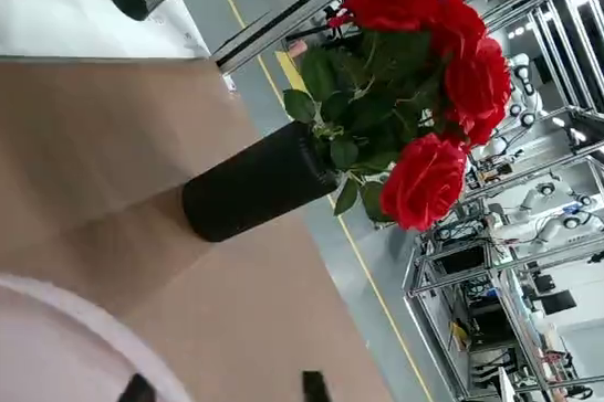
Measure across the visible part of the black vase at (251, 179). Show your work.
Physical span ≈ 8.9 cm
Opposite edges: (238, 154), (273, 218)
Apparent span = √((273 - 238)² + (218 - 154)²) = 73 px
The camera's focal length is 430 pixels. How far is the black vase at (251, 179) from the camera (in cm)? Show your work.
Depth = focal length × physical span / apparent span = 430 × 8.9 / 73 = 52.4 cm
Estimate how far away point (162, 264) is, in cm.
49.9
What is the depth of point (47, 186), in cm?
41.3
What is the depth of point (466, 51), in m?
0.391
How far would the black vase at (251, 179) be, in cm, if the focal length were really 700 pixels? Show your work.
Depth = focal length × physical span / apparent span = 700 × 8.9 / 73 = 85.3 cm
